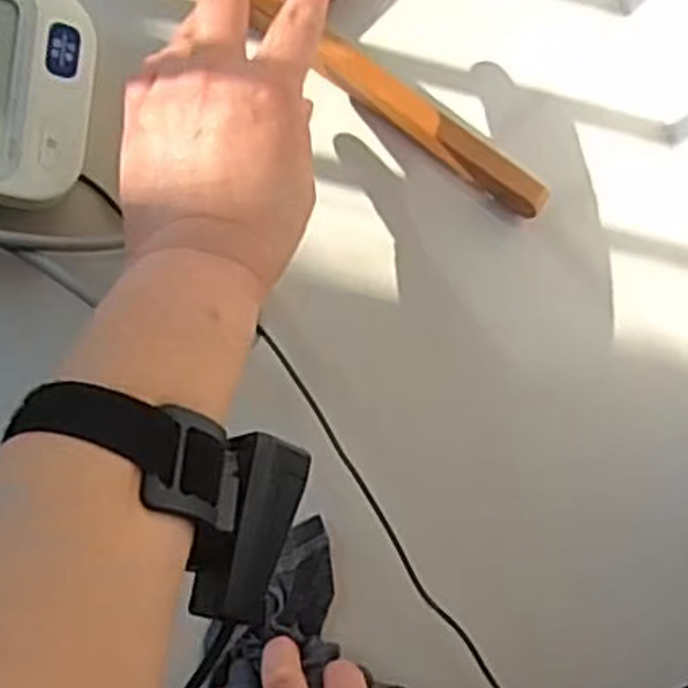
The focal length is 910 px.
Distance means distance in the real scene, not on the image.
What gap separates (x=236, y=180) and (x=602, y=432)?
276mm

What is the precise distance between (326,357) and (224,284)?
163mm

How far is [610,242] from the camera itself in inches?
20.17

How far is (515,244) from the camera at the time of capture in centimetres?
50.6

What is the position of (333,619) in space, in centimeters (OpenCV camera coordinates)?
(-0.5, 15.0, 48.5)

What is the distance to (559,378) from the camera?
51.2 cm

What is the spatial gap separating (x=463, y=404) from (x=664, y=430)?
0.390 ft

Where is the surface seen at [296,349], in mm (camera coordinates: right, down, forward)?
(-25, 4, 488)

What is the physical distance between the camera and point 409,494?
500mm

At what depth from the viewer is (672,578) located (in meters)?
0.514

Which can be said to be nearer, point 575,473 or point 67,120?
point 67,120

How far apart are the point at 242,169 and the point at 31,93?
15.7cm

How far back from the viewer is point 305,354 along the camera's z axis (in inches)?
19.28

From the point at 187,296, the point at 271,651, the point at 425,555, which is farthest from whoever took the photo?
the point at 425,555

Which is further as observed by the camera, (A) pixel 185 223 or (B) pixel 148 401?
(A) pixel 185 223

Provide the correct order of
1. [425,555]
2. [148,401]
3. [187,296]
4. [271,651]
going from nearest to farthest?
[148,401] < [187,296] < [271,651] < [425,555]

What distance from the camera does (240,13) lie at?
0.375 meters

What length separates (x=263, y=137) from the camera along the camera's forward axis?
357 mm

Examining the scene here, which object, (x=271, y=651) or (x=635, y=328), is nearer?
(x=271, y=651)

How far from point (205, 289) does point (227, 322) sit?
0.014 metres

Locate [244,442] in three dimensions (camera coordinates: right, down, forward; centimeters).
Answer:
(-3.7, 3.7, 33.9)

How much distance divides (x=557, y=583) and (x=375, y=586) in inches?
4.21

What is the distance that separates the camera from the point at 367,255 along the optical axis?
1.636 ft
